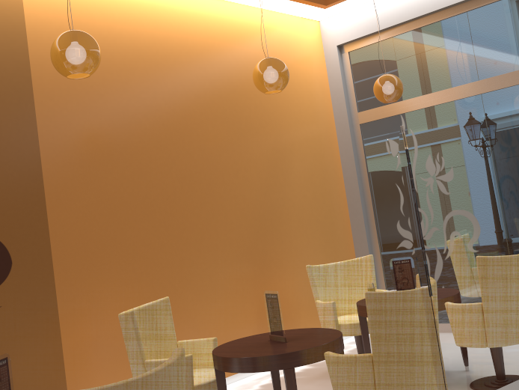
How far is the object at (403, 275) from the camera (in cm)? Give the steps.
Endpoints: (402, 257), (402, 290)
True size ≈ 28.1 cm
Apparent size = 290 - 257 = 33 px
Focal length ≈ 660 px
Depth = focal length × true size / apparent size = 660 × 28.1 / 33 = 562.0 cm
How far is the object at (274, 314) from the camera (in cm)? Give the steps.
Endpoints: (271, 292), (278, 341)
True size ≈ 33.7 cm
Apparent size = √((278 - 271)² + (341 - 292)²) = 49 px
Depth = focal length × true size / apparent size = 660 × 33.7 / 49 = 453.9 cm
